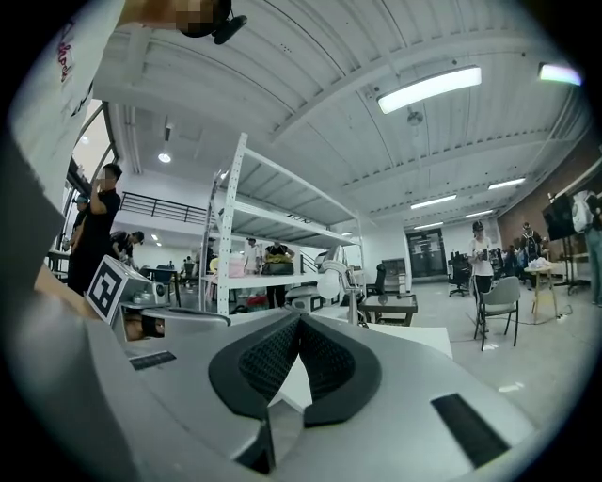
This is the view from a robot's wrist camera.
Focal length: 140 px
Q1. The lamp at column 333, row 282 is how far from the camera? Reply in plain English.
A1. Seen from the camera, the lamp at column 333, row 282 lies at a depth of 0.28 m.

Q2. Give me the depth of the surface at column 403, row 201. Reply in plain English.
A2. Seen from the camera, the surface at column 403, row 201 lies at a depth of 3.64 m.

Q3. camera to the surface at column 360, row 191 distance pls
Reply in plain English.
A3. Measured from the camera, the surface at column 360, row 191 is 3.25 m away.

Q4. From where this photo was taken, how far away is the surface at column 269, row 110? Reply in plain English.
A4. From where the picture was taken, the surface at column 269, row 110 is about 1.35 m away.

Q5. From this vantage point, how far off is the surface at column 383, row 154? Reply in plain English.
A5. From the lens, the surface at column 383, row 154 is about 2.03 m away.

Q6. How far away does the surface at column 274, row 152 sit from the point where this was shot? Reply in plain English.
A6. The estimated depth of the surface at column 274, row 152 from the camera is 2.05 m.

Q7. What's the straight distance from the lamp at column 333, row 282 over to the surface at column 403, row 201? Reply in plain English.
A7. A string stretched from the lamp at column 333, row 282 to the surface at column 403, row 201 would measure 4.66 m.

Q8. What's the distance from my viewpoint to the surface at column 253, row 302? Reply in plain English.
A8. The surface at column 253, row 302 sits 1.65 m from the camera.

